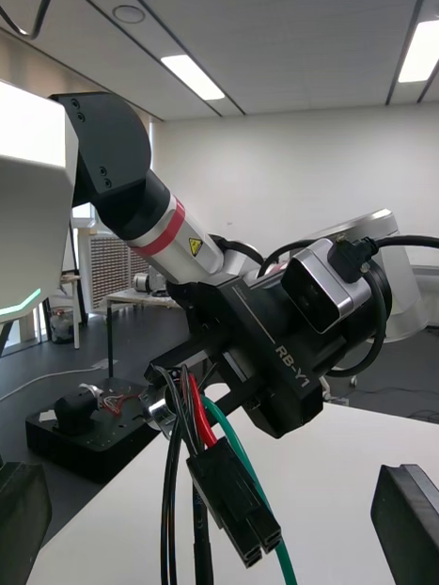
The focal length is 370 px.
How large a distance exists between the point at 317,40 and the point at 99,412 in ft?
10.392

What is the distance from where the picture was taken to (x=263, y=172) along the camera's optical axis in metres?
4.609

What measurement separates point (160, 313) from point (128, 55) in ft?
10.071

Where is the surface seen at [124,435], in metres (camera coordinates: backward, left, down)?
(-1.851, 0.480, 0.726)

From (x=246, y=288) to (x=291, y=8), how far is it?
306.0cm

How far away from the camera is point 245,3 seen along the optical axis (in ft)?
8.283

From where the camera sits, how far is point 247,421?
3.167ft

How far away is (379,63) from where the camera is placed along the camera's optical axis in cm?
322.0

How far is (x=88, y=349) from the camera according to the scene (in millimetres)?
3600

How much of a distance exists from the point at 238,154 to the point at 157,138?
3.942 feet

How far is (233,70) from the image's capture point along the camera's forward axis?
11.346 ft

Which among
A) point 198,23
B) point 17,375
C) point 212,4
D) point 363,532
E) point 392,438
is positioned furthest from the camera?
point 17,375

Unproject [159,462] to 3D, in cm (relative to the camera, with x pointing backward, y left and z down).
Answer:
(-79.2, 13.0, 36.8)

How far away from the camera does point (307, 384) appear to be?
24.6cm

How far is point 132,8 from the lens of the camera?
2.631 m

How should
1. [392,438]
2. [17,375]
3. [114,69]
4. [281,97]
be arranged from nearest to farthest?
[392,438] → [17,375] → [114,69] → [281,97]

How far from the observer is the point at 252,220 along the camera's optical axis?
15.582ft

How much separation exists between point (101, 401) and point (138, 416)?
8.76 inches

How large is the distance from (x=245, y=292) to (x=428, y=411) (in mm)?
2861

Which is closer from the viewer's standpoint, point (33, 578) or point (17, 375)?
point (33, 578)

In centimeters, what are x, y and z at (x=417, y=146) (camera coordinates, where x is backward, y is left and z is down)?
(-402.8, -216.1, -159.5)

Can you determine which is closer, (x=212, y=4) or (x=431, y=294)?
(x=212, y=4)

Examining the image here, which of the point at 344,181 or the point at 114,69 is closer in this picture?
the point at 114,69
